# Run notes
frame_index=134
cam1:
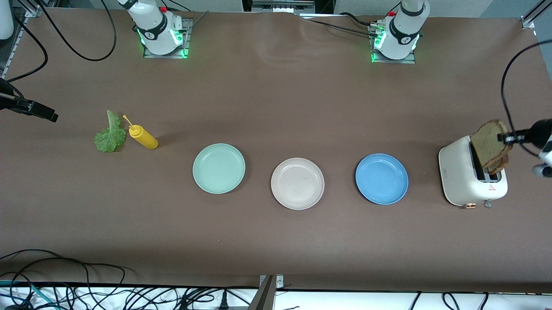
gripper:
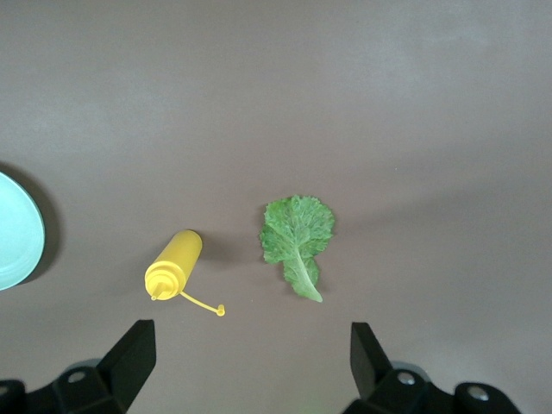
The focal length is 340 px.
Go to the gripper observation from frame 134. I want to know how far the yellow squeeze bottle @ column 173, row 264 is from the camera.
39.1 cm

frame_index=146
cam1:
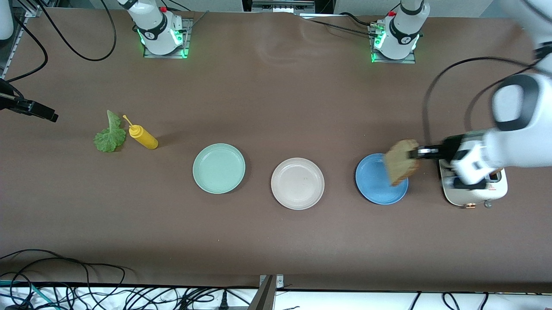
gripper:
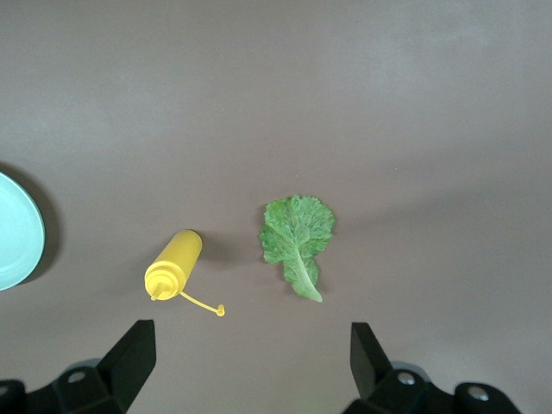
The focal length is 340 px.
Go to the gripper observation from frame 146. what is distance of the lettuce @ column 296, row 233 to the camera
51.4 cm

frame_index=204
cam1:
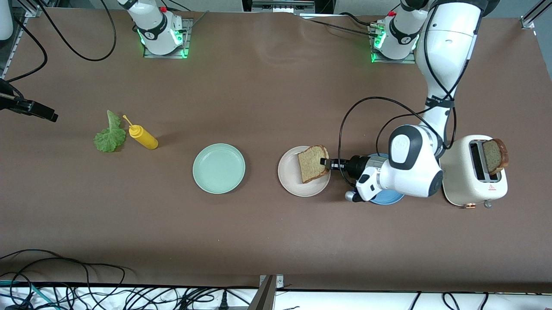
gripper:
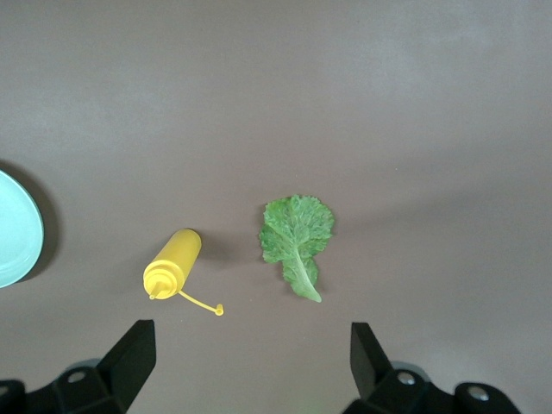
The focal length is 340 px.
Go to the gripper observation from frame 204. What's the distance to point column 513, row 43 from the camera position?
48.6 cm

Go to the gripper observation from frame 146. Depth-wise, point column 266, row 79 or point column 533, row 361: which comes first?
point column 266, row 79

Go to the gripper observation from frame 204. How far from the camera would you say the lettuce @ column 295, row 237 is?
51.4 cm

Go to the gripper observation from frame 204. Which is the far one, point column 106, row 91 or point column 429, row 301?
point column 429, row 301

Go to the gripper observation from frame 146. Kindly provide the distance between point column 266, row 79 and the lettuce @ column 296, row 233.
23.2 cm

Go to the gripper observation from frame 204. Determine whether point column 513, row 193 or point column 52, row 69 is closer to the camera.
point column 52, row 69

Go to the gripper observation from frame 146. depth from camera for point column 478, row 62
49.0 cm

